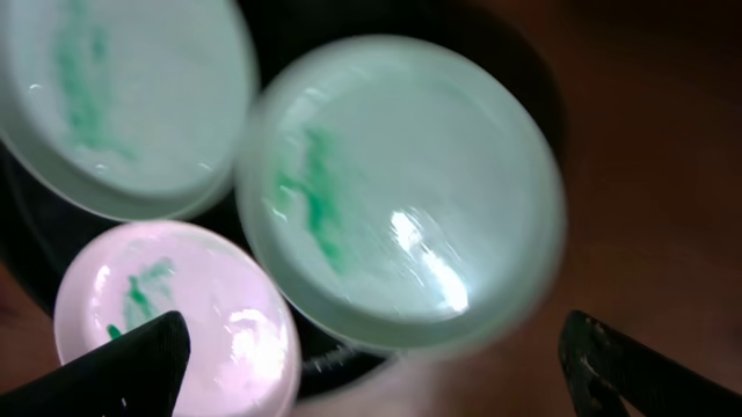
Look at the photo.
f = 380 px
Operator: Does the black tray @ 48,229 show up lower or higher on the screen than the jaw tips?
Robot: The black tray @ 48,229 is higher in the photo.
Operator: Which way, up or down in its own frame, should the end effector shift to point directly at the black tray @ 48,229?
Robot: The gripper should go down.
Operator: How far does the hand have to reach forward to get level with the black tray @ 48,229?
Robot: About 18.2 cm along the axis.
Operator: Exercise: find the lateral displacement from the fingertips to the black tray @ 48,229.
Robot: From here, 24.9 cm to the left.
